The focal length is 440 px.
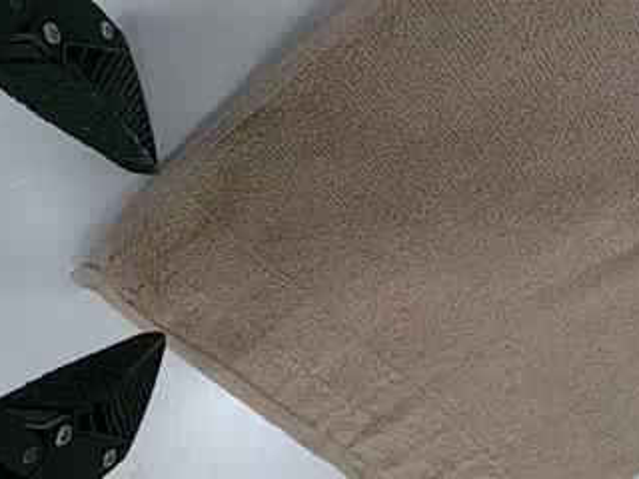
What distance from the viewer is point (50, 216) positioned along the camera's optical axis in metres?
0.186

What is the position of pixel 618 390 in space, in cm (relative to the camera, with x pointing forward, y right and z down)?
(25.4, 17.9, 9.0)

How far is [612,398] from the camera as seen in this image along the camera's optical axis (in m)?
0.256

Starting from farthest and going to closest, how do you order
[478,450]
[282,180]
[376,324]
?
[478,450] → [376,324] → [282,180]

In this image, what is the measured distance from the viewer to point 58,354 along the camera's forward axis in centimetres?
21.6

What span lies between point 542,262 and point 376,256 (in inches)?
3.30

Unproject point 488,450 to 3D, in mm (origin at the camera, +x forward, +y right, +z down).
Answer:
(266, 105, 131)

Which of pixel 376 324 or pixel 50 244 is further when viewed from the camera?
pixel 376 324

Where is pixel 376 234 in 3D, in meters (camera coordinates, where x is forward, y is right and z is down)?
(0.202, 0.027, -0.002)

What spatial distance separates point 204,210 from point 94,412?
8.8 centimetres

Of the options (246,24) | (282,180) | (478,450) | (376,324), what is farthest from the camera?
(478,450)

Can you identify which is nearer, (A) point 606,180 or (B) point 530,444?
(A) point 606,180

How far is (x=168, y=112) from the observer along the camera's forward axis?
0.172m

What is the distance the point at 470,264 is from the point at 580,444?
15.9 centimetres

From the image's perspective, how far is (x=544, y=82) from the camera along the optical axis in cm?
17.5

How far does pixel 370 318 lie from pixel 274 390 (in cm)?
6.7

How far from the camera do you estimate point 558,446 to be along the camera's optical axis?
269 mm

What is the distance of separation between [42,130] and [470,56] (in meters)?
0.172

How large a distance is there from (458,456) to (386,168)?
0.192 meters

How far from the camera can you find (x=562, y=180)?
0.195 m

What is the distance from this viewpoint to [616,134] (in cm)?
18.6

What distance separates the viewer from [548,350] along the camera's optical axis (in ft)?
0.783
